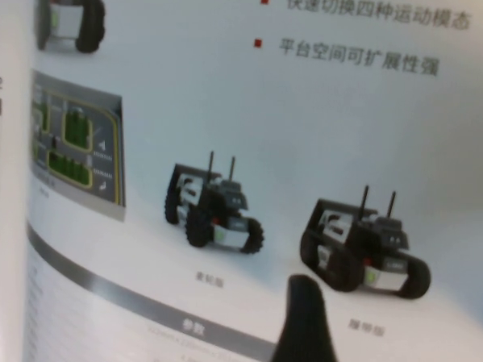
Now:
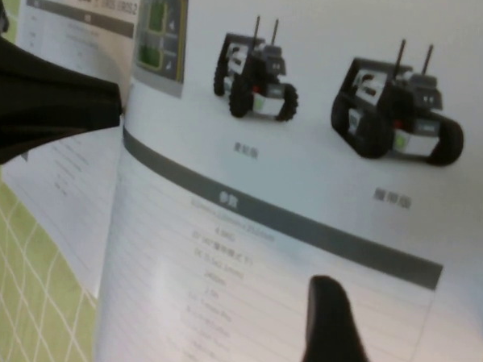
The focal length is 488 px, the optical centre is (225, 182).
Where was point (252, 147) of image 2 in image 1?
[217, 277]
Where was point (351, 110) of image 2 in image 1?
[320, 247]
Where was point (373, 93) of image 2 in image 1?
[341, 232]
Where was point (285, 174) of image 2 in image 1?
[256, 303]
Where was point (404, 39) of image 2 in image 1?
[367, 185]
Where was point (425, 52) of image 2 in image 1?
[389, 198]
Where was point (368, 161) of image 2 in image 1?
[340, 294]
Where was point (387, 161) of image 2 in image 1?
[359, 294]
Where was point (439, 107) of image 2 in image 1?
[406, 247]
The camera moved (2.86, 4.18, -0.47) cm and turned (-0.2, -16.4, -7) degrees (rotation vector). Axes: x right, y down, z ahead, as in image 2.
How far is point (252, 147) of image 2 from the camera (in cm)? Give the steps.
Same point in image 1: (217, 277)
Lens distortion: small
Corrected for the turn = (217, 277) rotated by (0.2, 16.4, 7) degrees = (347, 285)
Parallax in y = 285 - 147 = 138 px
Pixels from centre = 285 - 182 = 103 px
Depth = (focal length * move down - pixels from centre * move ahead) / parallax = (488 * 4.18 - 103 * (-0.47)) / 138 = (2039.84 - (-48.41)) / 138 = 2088.25 / 138 = 15.1 cm
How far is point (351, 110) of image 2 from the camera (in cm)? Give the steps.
Same point in image 1: (320, 247)
Lens distortion: small
Corrected for the turn = (320, 247) rotated by (0.2, 16.4, 7) degrees = (468, 273)
Parallax in y = 273 - 110 = 163 px
Pixels from centre = 273 - 182 = 91 px
Depth = (focal length * move down - pixels from centre * move ahead) / parallax = (488 * 4.18 - 91 * (-0.47)) / 163 = (2039.84 - (-42.77)) / 163 = 2082.61 / 163 = 12.8 cm
